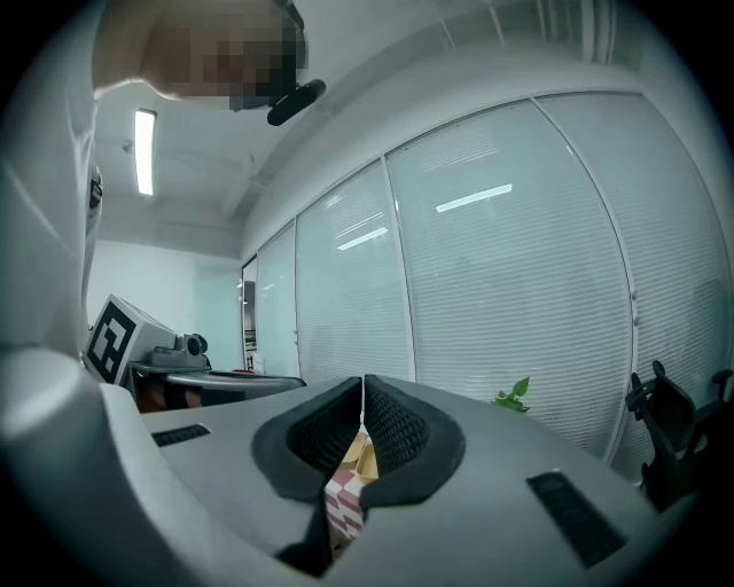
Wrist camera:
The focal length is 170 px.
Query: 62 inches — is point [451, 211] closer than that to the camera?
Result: Yes.
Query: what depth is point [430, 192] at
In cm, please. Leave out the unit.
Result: 87.5
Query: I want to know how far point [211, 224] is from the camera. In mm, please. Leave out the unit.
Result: 2352
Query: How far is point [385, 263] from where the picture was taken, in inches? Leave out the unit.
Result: 39.9
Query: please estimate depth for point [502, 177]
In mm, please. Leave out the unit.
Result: 633
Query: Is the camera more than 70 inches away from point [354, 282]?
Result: No.
